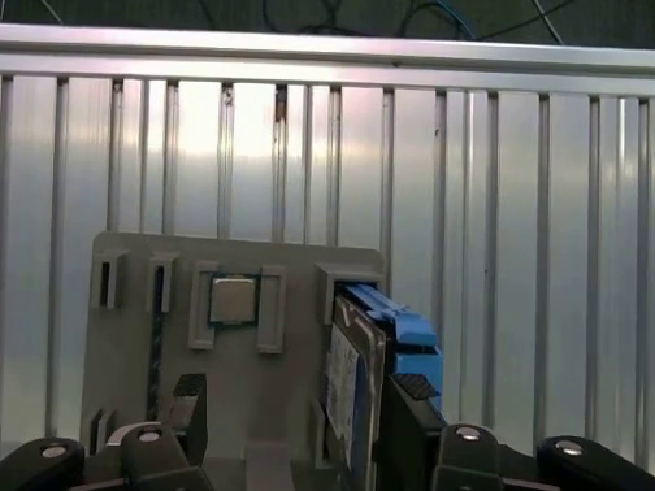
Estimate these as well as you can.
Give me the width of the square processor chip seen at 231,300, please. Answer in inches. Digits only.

1.2

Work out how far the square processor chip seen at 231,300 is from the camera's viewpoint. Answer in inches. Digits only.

14.1

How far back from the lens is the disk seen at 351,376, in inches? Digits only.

10.8

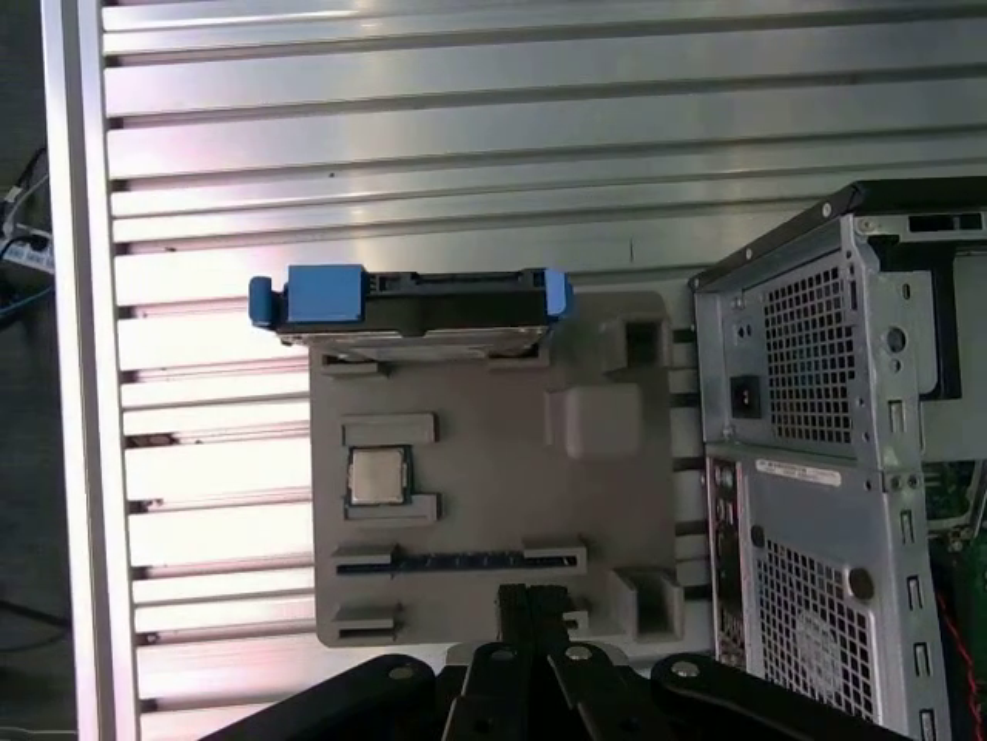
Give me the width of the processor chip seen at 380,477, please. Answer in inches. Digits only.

1.3

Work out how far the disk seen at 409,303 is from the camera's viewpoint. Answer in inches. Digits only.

8.8

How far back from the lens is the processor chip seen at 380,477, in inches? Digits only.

14.1

